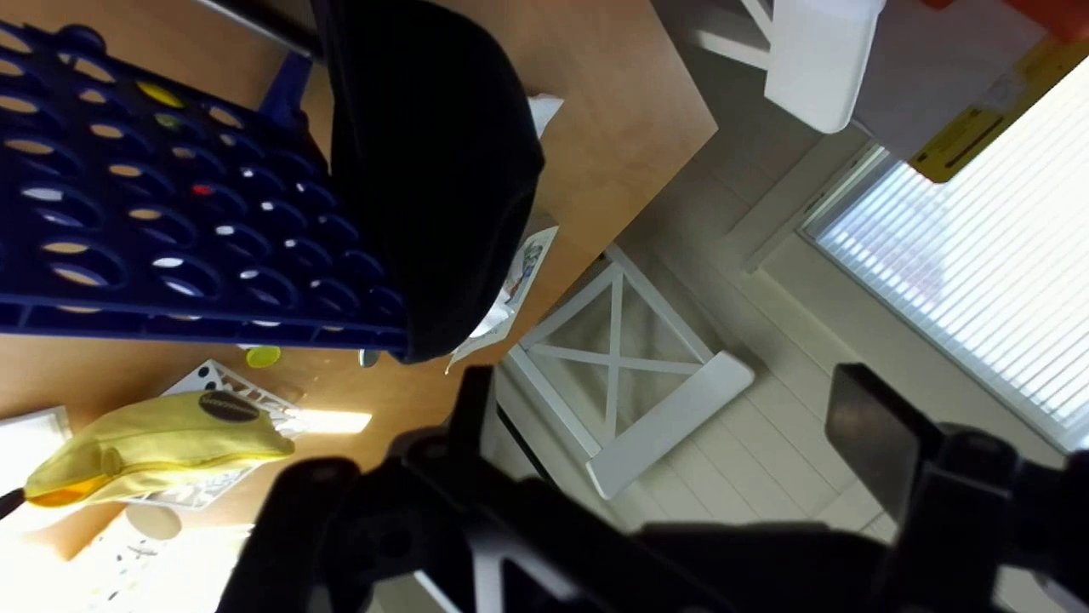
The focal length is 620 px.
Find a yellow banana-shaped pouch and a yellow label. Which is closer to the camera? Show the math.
Yellow banana-shaped pouch: pixel (162, 442), depth: about 55.4 cm
Yellow label: pixel (966, 140), depth: about 127.1 cm
Comparison: 55.4 < 127.1
Answer: yellow banana-shaped pouch
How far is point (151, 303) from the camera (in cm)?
22.6
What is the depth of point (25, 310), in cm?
19.7
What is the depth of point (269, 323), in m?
0.28
